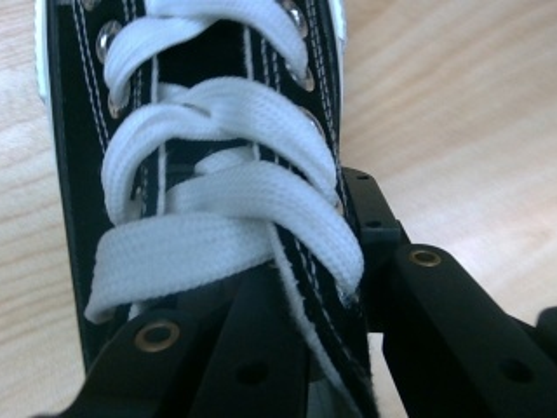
Depth to the point at column 517, row 161, please. Report lengths in centimeters.
15.4 cm
What distance separates the point at column 342, row 262 from the camera? Report lengths in centimeters.
7.3 cm
I want to know how far the point at column 284, row 112 is from the point at column 514, row 208. Report lengths in centimeters.
12.6 cm
